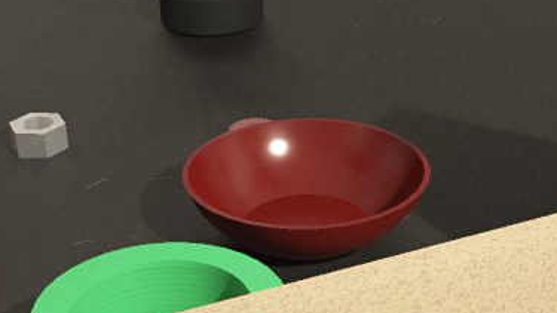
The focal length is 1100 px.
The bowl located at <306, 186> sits 0.63 meters from the camera.
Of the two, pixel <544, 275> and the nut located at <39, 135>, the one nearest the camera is pixel <544, 275>.
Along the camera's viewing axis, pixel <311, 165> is 0.63 meters out.
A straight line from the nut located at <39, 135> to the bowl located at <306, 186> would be 0.18 meters long.
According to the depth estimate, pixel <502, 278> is 0.34 meters from the camera.
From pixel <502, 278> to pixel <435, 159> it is 0.33 meters.
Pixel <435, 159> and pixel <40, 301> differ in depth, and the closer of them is pixel <40, 301>.
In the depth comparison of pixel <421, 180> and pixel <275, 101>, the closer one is pixel <421, 180>.
